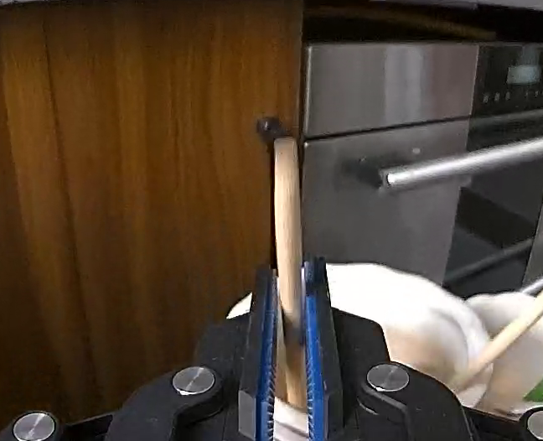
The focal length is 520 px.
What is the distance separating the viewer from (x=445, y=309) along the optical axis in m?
0.169

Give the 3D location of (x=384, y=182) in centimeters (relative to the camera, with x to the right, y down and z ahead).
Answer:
(9.1, -3.0, 40.9)

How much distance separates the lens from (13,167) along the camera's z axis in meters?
0.304

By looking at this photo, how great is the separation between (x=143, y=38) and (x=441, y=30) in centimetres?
30.9

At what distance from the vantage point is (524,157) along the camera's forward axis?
49.0 centimetres

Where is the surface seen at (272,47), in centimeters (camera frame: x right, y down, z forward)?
(0.0, -12.4, 35.7)

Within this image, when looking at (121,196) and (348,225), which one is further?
(348,225)

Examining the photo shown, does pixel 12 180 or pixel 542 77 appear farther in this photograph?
pixel 542 77

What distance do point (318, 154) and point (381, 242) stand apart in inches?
5.19

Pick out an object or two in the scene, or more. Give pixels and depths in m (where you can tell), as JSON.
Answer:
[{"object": "pale wooden chopstick", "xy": [285, 219]}, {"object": "stainless-steel oven", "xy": [460, 135], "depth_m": 0.493}]

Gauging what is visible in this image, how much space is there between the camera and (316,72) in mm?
383

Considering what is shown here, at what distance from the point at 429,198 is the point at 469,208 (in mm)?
77

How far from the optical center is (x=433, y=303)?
0.173 m

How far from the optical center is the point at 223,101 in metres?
0.357

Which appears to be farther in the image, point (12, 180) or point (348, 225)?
point (348, 225)

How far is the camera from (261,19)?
34.4 cm

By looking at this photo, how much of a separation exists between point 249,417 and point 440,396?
0.031 m

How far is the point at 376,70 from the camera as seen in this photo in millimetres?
409
